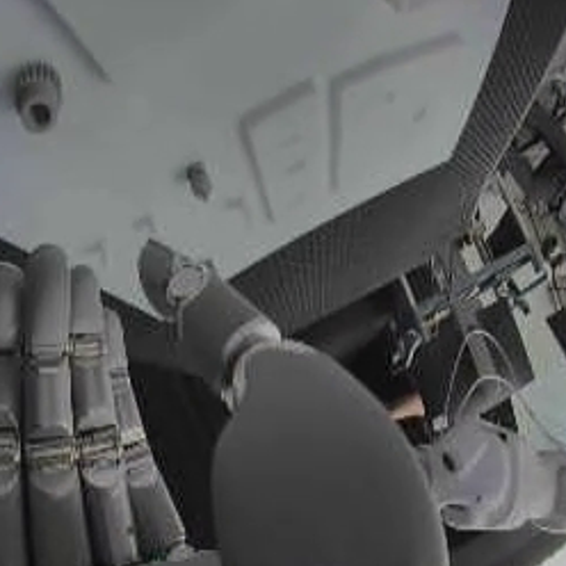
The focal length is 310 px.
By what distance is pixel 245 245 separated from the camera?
317 millimetres

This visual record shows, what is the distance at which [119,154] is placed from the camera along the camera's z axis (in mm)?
162

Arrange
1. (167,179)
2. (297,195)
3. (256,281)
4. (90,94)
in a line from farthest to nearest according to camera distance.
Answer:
(256,281) > (297,195) > (167,179) > (90,94)

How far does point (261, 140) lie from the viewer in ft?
0.67

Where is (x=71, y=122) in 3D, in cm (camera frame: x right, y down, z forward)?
(-10.1, -7.4, 12.9)

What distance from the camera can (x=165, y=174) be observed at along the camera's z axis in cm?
19.4

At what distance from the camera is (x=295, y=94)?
191 millimetres

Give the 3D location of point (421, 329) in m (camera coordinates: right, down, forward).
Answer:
(0.568, 0.126, 1.223)

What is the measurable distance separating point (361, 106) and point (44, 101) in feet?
0.66

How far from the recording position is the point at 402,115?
25.0cm

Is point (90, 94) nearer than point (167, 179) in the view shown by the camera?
Yes

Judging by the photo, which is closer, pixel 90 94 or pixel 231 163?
pixel 90 94

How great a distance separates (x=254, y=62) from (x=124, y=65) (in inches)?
2.69

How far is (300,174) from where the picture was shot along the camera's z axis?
25.7cm

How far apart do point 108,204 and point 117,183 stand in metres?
0.02

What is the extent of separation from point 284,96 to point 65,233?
0.16m

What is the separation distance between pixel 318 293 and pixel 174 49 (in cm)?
46.6

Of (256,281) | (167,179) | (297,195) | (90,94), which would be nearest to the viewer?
(90,94)

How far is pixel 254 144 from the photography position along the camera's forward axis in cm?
20.5

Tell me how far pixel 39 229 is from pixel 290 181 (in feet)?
0.63

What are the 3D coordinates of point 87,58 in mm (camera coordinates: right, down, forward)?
(-80, -89, 112)

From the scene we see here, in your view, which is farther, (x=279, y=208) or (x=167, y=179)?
(x=279, y=208)

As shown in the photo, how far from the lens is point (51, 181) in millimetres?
145
